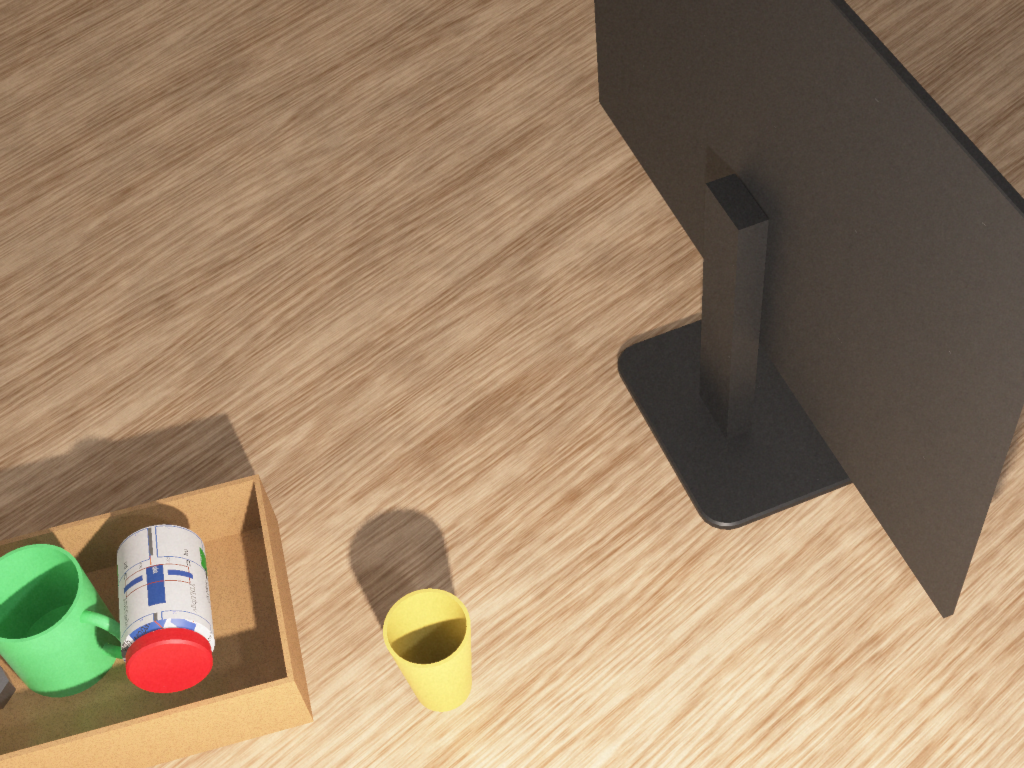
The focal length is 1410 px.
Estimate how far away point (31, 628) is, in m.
1.206
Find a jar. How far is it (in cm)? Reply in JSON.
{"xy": [164, 608], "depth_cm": 107.9}
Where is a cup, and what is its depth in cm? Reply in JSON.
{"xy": [430, 640], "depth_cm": 113.4}
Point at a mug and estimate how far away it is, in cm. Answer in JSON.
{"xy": [38, 606], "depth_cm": 120.1}
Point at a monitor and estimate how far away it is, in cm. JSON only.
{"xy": [822, 273], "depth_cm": 99.2}
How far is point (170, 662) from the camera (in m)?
1.076
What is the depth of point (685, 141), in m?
1.167
